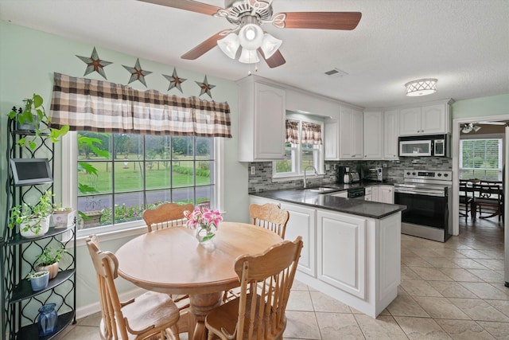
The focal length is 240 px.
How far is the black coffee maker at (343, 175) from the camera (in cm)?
478.1
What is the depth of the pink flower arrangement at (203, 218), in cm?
175.2
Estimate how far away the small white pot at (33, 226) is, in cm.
169.3
